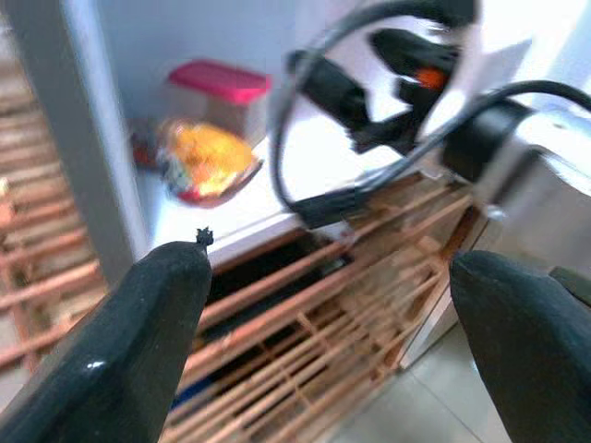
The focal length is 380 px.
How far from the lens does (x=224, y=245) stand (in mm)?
298

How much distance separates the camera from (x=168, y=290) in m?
0.071

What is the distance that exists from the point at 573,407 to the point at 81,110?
208 mm

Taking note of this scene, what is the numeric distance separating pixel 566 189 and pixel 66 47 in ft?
0.723

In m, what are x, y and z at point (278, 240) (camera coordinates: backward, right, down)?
(-0.339, -0.017, 0.016)

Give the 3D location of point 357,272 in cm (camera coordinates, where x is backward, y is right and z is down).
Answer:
(-33.5, 5.4, 4.5)

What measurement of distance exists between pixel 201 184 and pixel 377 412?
2.576 feet

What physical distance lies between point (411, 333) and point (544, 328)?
834 millimetres

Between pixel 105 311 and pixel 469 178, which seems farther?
pixel 469 178

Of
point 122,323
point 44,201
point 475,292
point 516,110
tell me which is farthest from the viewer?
point 44,201

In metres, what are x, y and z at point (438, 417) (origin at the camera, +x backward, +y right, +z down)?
(-0.875, 0.330, 0.457)

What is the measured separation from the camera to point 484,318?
0.279ft

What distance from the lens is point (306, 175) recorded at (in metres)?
0.361

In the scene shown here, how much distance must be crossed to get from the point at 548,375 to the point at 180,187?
0.931ft

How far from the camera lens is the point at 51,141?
0.591 ft

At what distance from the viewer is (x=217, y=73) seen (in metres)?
0.354

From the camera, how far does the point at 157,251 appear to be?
8.5 centimetres

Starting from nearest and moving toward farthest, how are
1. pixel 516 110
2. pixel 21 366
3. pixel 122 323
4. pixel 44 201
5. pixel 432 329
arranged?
pixel 122 323
pixel 516 110
pixel 21 366
pixel 44 201
pixel 432 329

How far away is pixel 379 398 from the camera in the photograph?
0.894m

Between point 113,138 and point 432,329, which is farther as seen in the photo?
point 432,329

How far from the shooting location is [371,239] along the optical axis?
14.62 inches

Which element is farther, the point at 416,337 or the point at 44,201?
the point at 416,337
